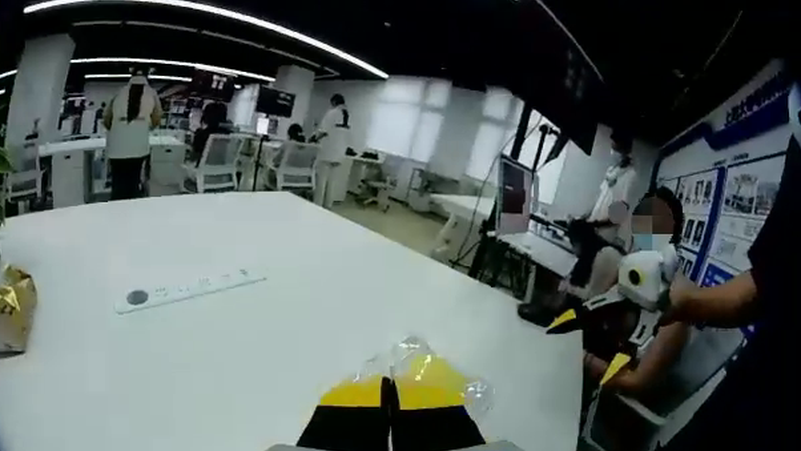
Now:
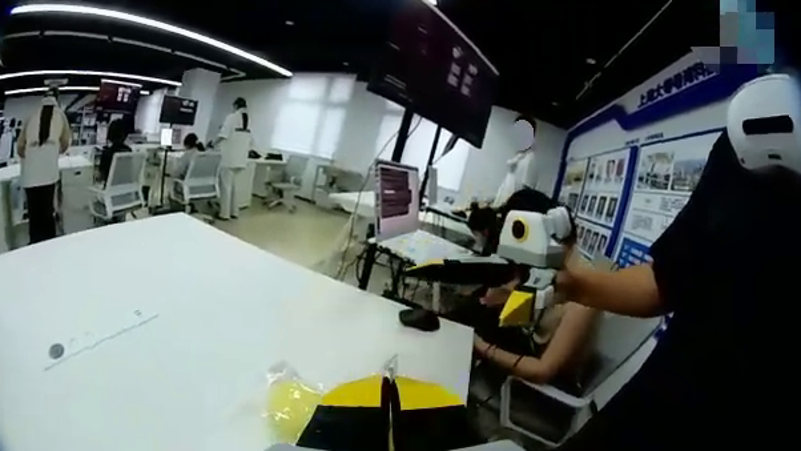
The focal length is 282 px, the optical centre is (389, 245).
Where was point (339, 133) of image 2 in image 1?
[435, 138]
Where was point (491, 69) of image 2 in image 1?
[597, 75]
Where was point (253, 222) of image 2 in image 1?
[346, 217]
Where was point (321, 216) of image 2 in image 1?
[413, 218]
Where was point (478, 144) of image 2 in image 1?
[588, 151]
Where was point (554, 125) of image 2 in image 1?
[645, 142]
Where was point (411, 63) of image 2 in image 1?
[534, 61]
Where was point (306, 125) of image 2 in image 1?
[402, 128]
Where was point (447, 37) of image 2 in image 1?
[561, 40]
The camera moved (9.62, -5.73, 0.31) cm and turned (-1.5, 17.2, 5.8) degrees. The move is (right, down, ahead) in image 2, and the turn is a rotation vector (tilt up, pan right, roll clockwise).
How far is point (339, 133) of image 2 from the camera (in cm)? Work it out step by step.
In image 1: (435, 138)
Lens distortion: small
Without the rotation = (435, 138) rotated by (1.5, -17.2, -5.8) degrees = (338, 129)
Disparity in y = 129 - 133 = -4 px, too small to triangulate
Depth by eye ~ 482.7 cm
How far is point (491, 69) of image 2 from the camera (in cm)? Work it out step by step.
In image 1: (597, 75)
Lens distortion: too large to triangulate
Depth by eye ~ 88.6 cm
